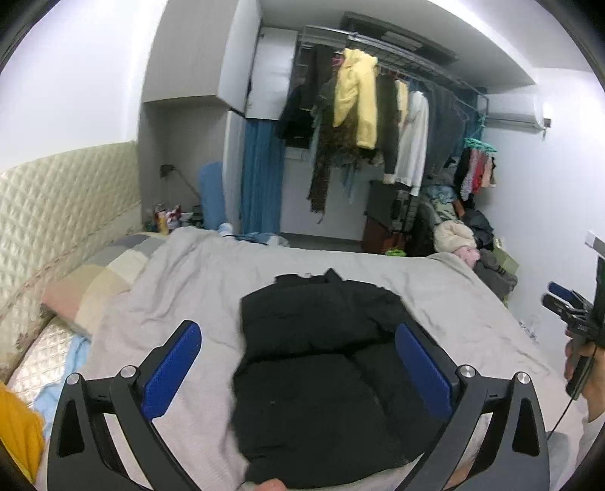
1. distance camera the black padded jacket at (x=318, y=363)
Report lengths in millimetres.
about 502 mm
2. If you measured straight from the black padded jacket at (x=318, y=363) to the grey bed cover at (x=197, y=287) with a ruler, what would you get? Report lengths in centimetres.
about 49.1 cm
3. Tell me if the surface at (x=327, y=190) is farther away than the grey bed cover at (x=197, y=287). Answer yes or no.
yes
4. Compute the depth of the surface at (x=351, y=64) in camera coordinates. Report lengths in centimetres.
about 108.4 cm
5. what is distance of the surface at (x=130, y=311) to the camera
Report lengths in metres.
about 0.520 m
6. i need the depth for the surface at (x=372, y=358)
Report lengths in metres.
about 0.520 m
